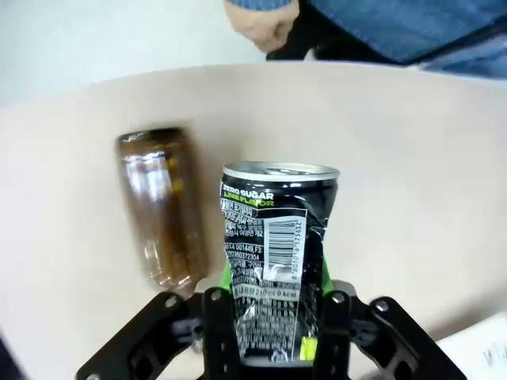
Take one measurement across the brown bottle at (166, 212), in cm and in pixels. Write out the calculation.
True size ≈ 4.9 cm
Edge pixels: (132, 218), (200, 207)
Size in the image = √((200 − 132)² + (218 − 207)²) = 69 px
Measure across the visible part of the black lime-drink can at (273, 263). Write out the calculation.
True size ≈ 3.7 cm
Edge pixels: (228, 259), (321, 269)
Size in the image = √((321 − 228)² + (269 − 259)²) = 94 px
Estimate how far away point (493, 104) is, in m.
0.219
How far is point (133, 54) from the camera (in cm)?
95.9
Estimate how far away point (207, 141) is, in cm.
21.8
